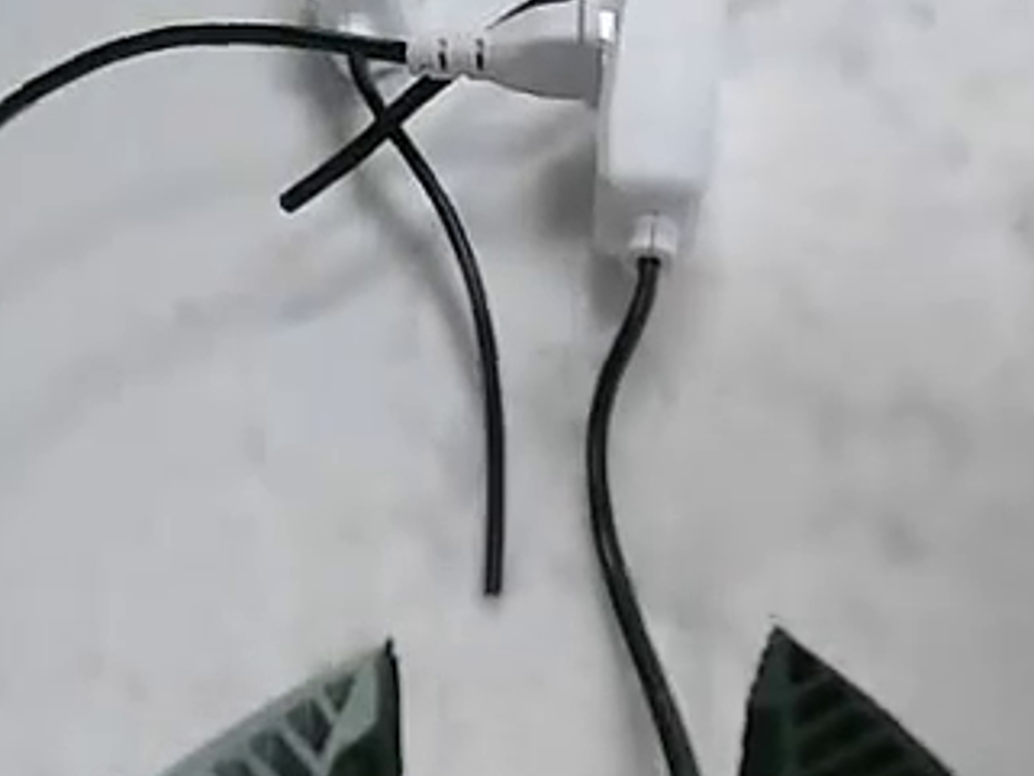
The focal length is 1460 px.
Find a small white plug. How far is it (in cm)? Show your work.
Pixel: (661, 88)
Edges: (599, 111), (715, 120)
Size in the image = √((715 - 599)² + (120 - 111)²) = 116 px
Actual size ≈ 1.8 cm
Distance from the camera = focal length × actual size / size in the image = 1460 × 1.8 / 116 = 22.7 cm
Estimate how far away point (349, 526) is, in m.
0.242
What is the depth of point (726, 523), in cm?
21.9
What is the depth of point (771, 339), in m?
0.229
